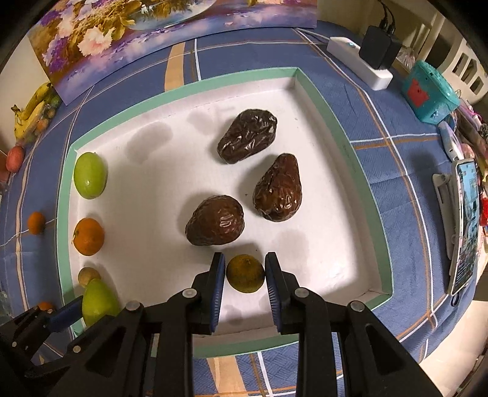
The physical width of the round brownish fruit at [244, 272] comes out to 26 mm.
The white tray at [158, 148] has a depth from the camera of 168 mm.
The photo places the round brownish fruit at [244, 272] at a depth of 113 mm.
